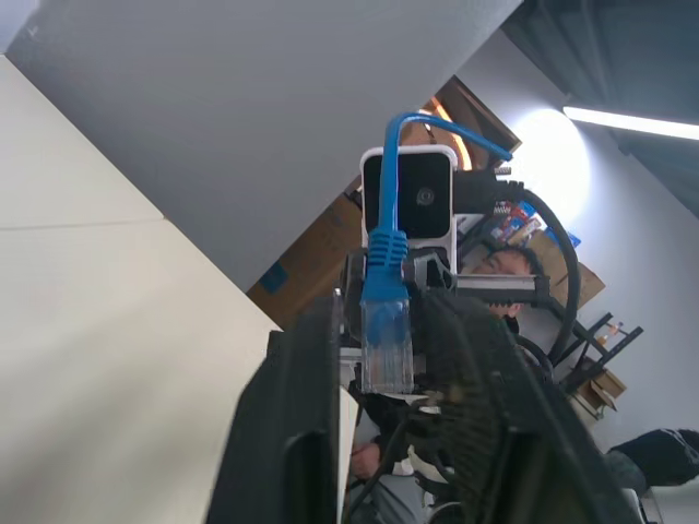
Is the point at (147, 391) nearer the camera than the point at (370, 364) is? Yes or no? no
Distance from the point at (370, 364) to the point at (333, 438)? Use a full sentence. The straight-line distance between the point at (333, 438) and the point at (370, 364) is 3.7 centimeters.
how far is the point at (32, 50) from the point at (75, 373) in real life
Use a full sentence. Going straight from the point at (75, 373) to the point at (32, 50) covers 67.4 centimeters.
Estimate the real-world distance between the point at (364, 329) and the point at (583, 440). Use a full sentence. Measured point to point, the point at (364, 329) and the point at (583, 440) are 5.2 centimeters apart.
